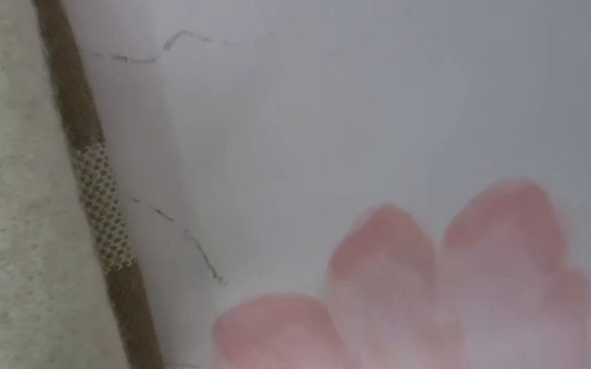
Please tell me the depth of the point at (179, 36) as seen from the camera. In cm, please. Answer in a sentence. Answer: Looking through the camera, the point at (179, 36) is about 13.8 cm away.
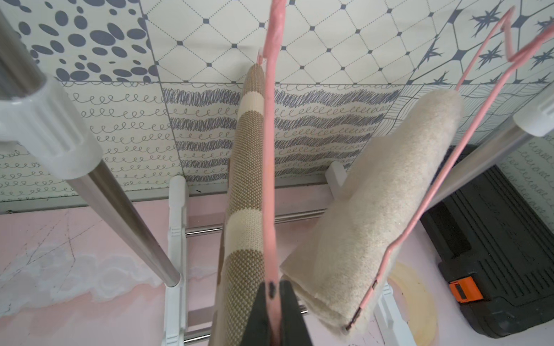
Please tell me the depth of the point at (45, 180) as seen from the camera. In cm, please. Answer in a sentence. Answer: Looking through the camera, the point at (45, 180) is about 45.6 cm away.
